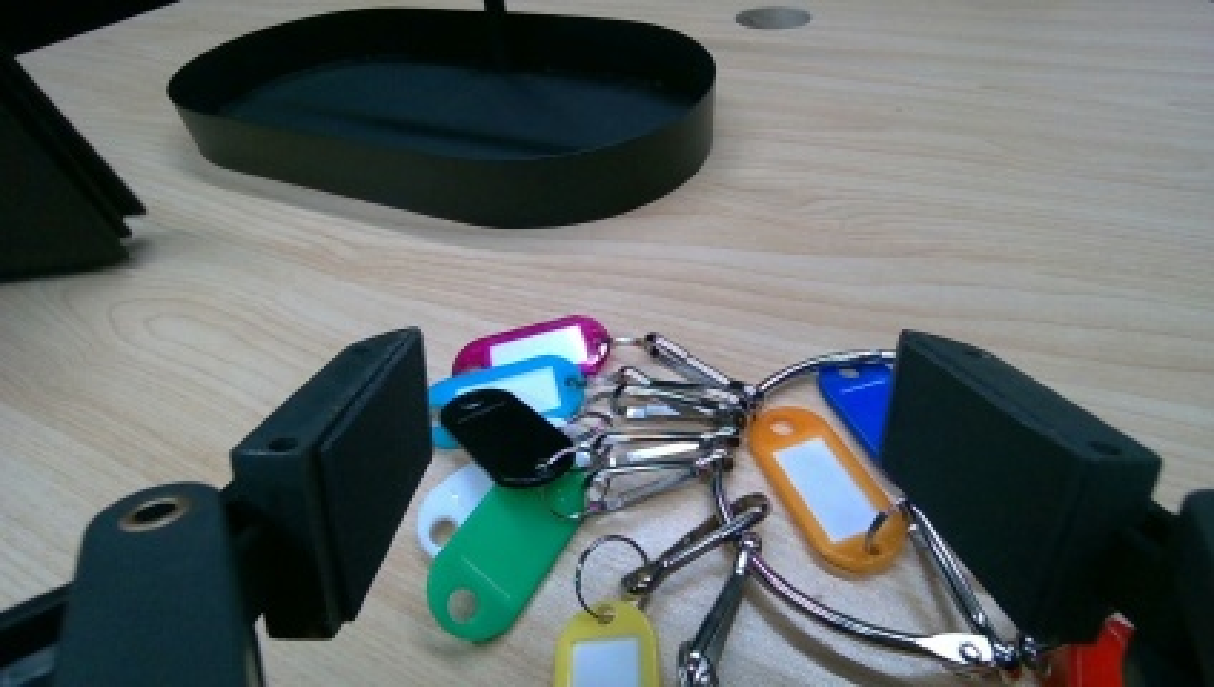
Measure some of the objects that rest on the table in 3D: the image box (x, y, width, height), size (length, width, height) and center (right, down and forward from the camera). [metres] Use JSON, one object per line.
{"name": "green key tag", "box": [427, 472, 157, 169], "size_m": [0.041, 0.017, 0.015], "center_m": [-0.021, 0.046, 0.139]}
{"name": "yellow key tag", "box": [750, 406, 158, 166], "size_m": [0.046, 0.021, 0.015], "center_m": [0.051, 0.031, 0.147]}

